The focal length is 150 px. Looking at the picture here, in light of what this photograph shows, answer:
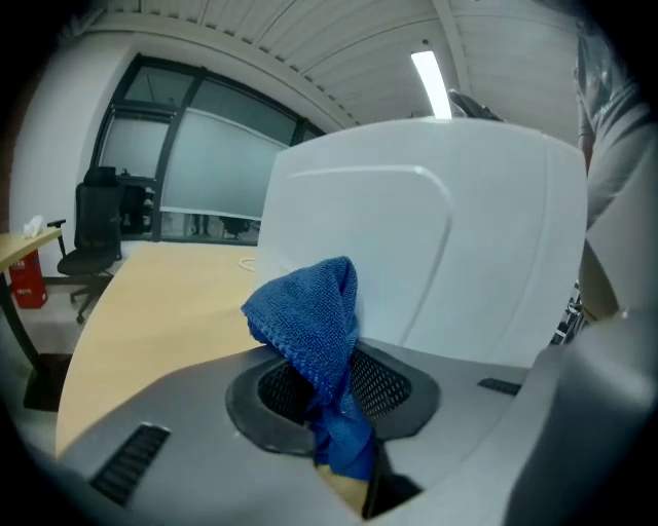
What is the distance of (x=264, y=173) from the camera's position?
2088 millimetres

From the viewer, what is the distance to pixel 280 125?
1.960 metres

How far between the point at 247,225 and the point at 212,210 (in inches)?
22.78

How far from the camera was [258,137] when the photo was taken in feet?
5.850

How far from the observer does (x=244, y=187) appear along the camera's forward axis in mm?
1960

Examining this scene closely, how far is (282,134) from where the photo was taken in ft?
6.715

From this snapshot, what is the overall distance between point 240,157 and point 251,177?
325 millimetres

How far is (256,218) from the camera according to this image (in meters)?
2.277

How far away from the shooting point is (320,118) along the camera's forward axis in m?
2.018

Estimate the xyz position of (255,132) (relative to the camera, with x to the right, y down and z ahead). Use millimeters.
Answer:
(-1088, -1887, 1710)

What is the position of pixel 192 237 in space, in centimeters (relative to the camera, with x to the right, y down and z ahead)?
(-188.1, -34.5, 169.2)

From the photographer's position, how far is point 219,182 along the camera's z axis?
1692 mm

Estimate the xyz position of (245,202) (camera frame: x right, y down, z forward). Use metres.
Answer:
(-1.279, -0.897, 2.058)

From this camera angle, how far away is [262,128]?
5.938 feet

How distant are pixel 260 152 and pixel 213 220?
1207 millimetres

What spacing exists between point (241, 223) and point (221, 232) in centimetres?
32.4
